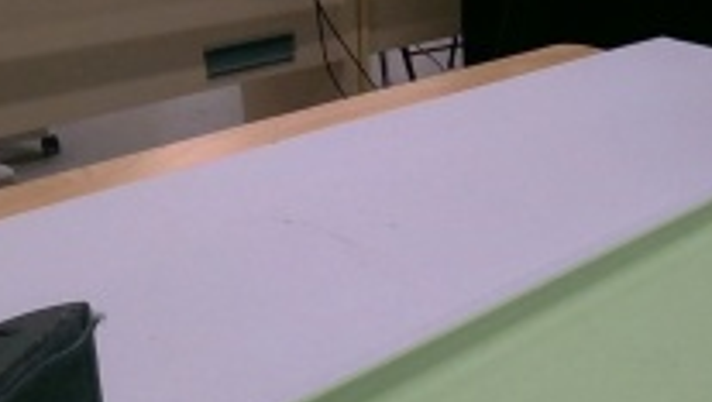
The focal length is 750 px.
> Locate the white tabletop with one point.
<331, 218>
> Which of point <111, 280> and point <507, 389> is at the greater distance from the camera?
Point <111, 280>
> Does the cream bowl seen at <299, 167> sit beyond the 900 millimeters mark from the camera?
I can't find the cream bowl in this picture.
